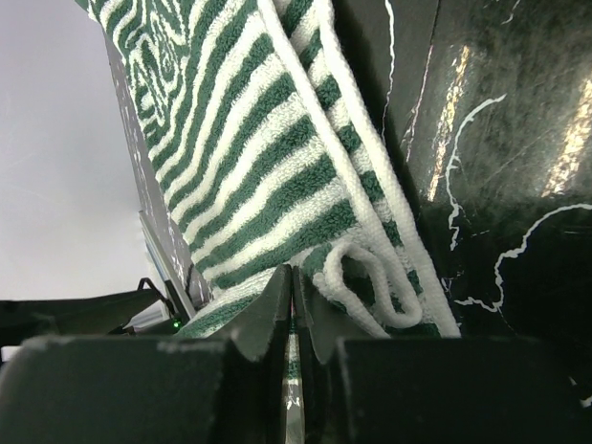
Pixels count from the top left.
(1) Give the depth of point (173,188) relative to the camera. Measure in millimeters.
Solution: about 257 mm
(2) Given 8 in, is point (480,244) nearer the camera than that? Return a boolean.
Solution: true
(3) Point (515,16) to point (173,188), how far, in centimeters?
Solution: about 22.6 cm
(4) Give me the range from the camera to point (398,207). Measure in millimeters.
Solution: about 106 mm
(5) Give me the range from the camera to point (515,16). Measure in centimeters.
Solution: about 7.0 cm
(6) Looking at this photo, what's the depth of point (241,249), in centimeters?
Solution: about 18.9 cm
